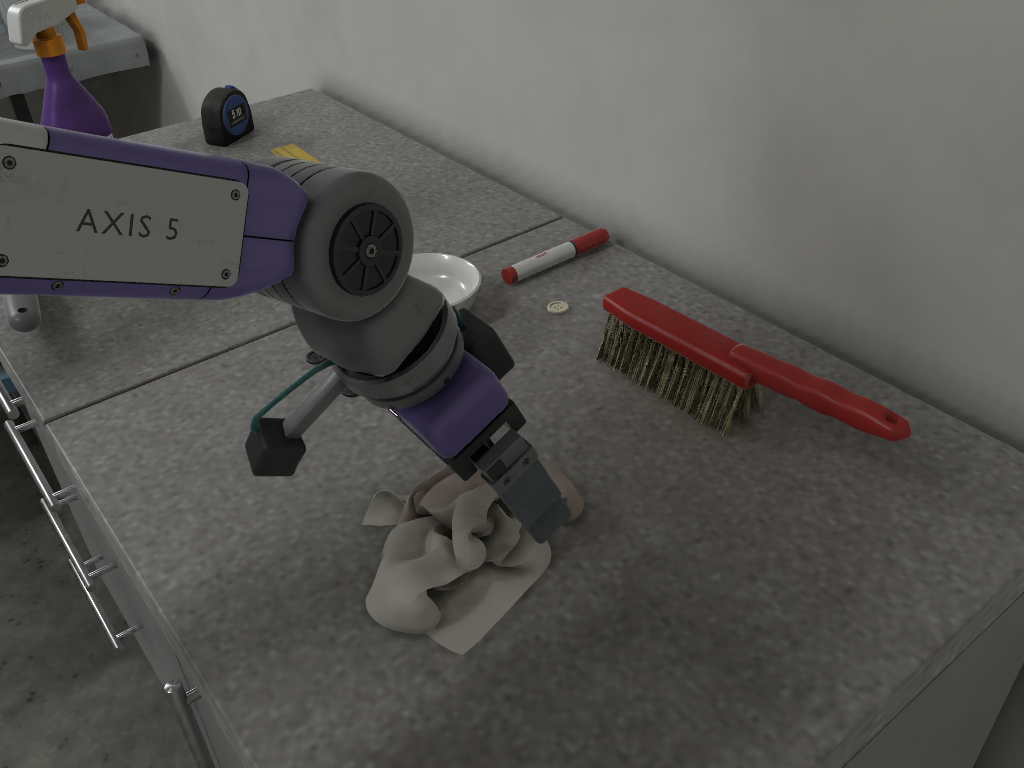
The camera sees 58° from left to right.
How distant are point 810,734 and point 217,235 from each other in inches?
16.41

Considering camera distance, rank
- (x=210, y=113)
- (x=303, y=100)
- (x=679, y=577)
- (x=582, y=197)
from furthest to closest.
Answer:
(x=303, y=100) → (x=210, y=113) → (x=582, y=197) → (x=679, y=577)

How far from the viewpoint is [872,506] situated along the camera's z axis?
66.6 cm

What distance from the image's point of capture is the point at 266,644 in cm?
58.4

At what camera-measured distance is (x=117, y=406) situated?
790 millimetres

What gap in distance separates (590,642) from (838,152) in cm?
44.8

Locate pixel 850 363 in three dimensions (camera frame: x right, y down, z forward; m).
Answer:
(0.304, -0.018, 0.827)

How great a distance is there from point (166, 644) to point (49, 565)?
37.19 inches

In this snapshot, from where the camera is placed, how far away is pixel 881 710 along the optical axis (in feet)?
1.776

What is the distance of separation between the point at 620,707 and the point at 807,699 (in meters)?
0.110

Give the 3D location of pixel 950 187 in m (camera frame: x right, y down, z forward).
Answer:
(0.327, -0.147, 0.686)

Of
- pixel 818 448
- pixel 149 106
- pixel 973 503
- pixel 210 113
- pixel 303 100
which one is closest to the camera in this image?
pixel 973 503

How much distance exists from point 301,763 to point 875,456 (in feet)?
1.541

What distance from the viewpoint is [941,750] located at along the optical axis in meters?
0.731

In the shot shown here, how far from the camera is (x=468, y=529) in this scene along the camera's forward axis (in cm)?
58.7

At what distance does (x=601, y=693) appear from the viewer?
54.8cm

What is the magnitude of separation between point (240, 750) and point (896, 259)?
1.982 feet

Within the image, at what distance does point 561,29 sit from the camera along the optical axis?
0.956m

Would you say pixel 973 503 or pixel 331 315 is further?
pixel 973 503

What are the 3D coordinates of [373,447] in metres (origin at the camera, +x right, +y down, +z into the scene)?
(-0.111, 0.051, 0.736)

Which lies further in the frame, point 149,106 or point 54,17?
point 149,106

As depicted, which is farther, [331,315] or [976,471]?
[976,471]

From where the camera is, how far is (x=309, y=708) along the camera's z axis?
1.789 ft
